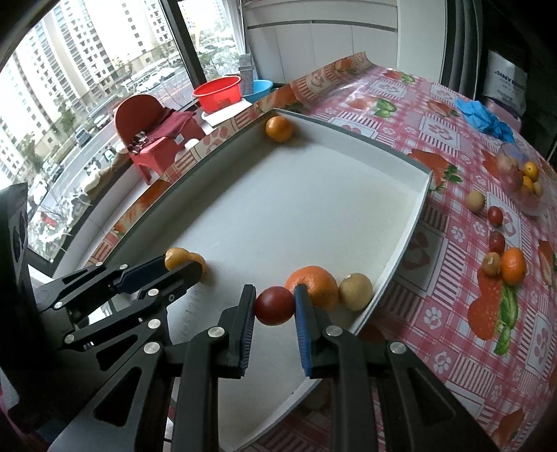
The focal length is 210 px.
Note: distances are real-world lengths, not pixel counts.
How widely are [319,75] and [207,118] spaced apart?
0.98m

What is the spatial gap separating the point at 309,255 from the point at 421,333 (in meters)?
0.12

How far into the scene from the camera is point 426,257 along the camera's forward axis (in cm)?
15.7

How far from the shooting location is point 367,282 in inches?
5.32

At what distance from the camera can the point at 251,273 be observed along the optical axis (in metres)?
0.18

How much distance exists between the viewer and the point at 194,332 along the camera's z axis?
0.16 metres

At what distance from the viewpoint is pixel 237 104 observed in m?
1.11

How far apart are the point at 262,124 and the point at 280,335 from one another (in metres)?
0.24

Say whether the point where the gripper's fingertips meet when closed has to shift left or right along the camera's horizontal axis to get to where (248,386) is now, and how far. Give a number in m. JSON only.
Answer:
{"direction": "left", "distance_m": 0.019}

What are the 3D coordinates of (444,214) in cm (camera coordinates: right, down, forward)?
(18.1, -2.5, 17.2)

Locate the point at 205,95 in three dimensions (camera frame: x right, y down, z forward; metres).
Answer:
(-0.427, -0.897, 1.078)

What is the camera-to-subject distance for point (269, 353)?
14.2 centimetres

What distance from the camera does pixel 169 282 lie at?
12.8cm

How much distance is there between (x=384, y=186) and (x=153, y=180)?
4.455 feet

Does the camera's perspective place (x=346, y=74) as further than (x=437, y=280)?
Yes

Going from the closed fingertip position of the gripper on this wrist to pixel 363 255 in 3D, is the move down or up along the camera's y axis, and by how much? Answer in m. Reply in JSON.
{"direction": "up", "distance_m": 0.022}

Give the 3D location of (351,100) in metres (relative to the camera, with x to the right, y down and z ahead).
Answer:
(0.137, -0.242, 0.303)

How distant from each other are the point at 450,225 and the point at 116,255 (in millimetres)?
348

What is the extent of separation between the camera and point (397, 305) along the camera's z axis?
0.14m

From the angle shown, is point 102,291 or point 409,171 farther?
point 409,171

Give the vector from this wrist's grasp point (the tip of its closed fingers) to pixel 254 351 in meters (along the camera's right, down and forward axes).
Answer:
(-0.015, 0.049, 0.015)

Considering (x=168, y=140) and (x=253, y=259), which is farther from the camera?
(x=168, y=140)

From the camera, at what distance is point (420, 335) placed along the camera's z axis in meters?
0.13

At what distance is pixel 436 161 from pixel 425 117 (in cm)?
13.4

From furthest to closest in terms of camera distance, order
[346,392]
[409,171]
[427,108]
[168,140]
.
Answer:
1. [168,140]
2. [427,108]
3. [409,171]
4. [346,392]

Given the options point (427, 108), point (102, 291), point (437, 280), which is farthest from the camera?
point (427, 108)

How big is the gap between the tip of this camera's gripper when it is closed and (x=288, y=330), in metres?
0.04
